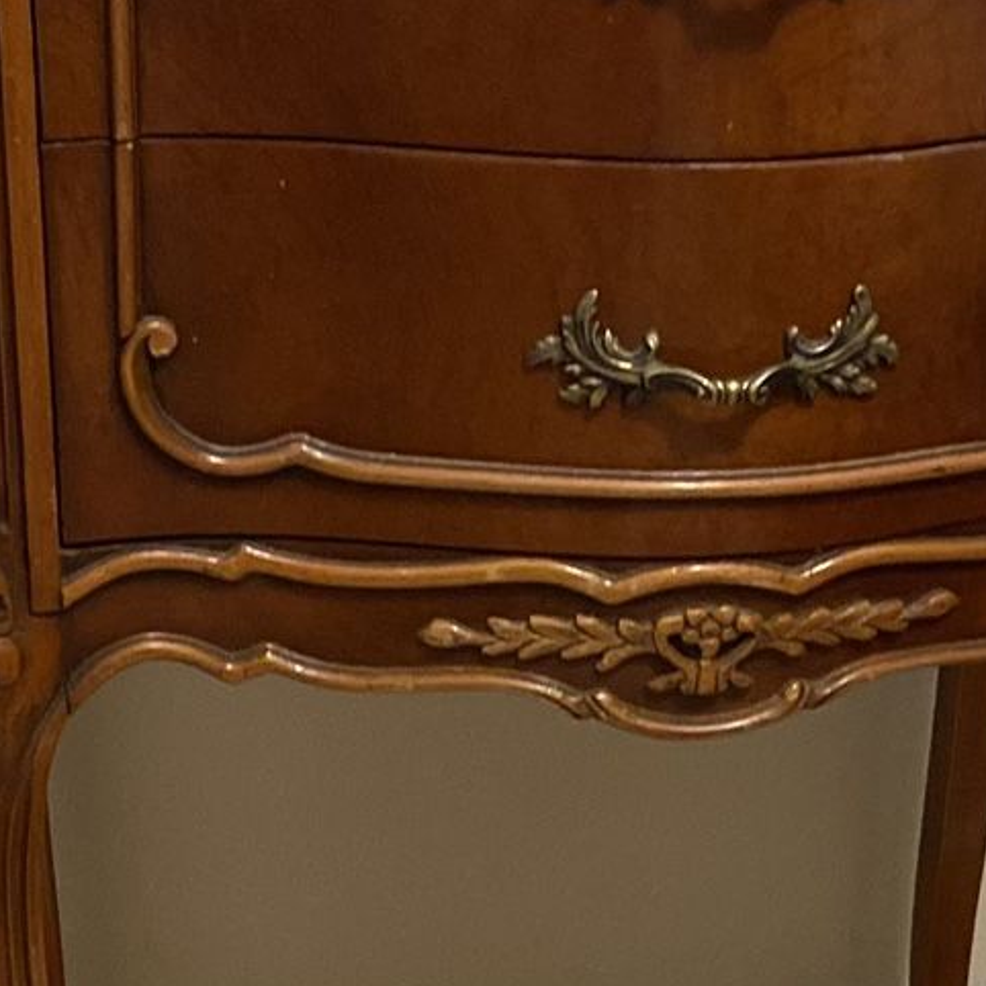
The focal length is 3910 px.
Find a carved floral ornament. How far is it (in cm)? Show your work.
Position in the image: (684, 637)
Edge pixels: (424, 641), (946, 610)
Span in the image = sqrt((946 - 424)**2 + (641 - 610)**2) = 523 px
Actual span ~ 15.1 cm
Distance = focal length * actual span / span in the image = 3910 * 15.1 / 523 = 112.9 cm
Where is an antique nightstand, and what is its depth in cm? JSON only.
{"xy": [633, 162], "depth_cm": 106.1}
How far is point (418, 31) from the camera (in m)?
1.044
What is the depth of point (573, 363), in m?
1.080
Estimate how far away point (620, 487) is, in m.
1.100
